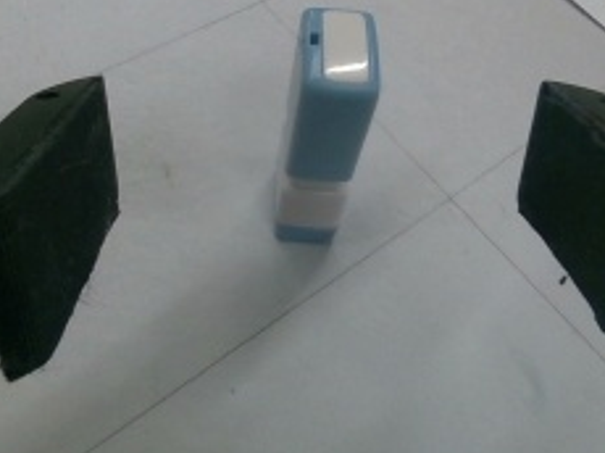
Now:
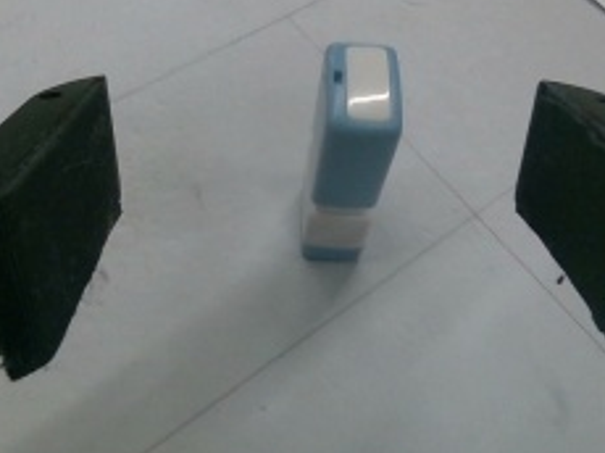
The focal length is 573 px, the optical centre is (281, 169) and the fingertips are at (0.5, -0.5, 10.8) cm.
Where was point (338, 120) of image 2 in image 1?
[315, 82]
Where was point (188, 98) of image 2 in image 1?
[159, 79]
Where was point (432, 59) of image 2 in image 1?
[406, 48]
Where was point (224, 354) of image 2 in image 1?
[194, 335]
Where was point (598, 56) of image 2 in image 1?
[569, 48]
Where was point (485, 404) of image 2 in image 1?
[461, 386]
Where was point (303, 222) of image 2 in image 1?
[277, 201]
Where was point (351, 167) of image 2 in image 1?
[326, 135]
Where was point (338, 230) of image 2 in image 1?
[312, 206]
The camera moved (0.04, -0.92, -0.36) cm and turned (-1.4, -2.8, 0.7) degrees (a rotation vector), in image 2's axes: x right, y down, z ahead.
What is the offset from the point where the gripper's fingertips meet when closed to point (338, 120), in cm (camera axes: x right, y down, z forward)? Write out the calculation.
Match in image 1: (315, 82)
Lens distortion: small
With the camera's turn undone = (315, 82) rotated by (1.4, 2.8, -0.7) degrees = (342, 67)
Disparity in y = 67 - 120 = -53 px
Pixels from centre = 67 - 169 = -102 px
Depth = (focal length × move down - pixels from centre × move ahead) / disparity = (573 × (-0.92) - (-102) × (-0.36)) / (-53) = (-527.16 - 36.72) / (-53) = -563.88 / (-53) = 10.6 cm
Right of the camera = (x - centre x) × depth / focal length = (338 - 281) × 10.6 / 573 = 1.1 cm
Down from the camera = (y - centre y) × depth / focal length = (120 - 169) × 10.6 / 573 = -0.9 cm
From the fingertips = (right, down, depth) - fingertips = (1.1, -0.9, 10.6) - (0.5, -0.5, 10.8) = (0.6, -0.4, -0.2) cm
Between the fingers? yes
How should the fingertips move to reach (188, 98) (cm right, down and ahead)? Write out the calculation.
Match in image 1: (159, 79)
Lens distortion: small
With the camera's turn undone = (159, 79) rotated by (1.4, 2.8, -0.7) degrees = (186, 67)
Disparity in y = 67 - 98 = -31 px
Pixels from centre = 67 - 169 = -102 px
Depth = (focal length × move down - pixels from centre × move ahead) / disparity = (573 × (-0.92) - (-102) × (-0.36)) / (-31) = (-527.16 - 36.72) / (-31) = -563.88 / (-31) = 18.2 cm
Right of the camera = (x - centre x) × depth / focal length = (188 - 281) × 18.2 / 573 = -3.0 cm
Down from the camera = (y - centre y) × depth / focal length = (98 - 169) × 18.2 / 573 = -2.3 cm
From the fingertips = (right, down, depth) - fingertips = (-3.0, -2.3, 18.2) - (0.5, -0.5, 10.8) = (-3.5, -1.8, 7.4) cm
Between the fingers? no
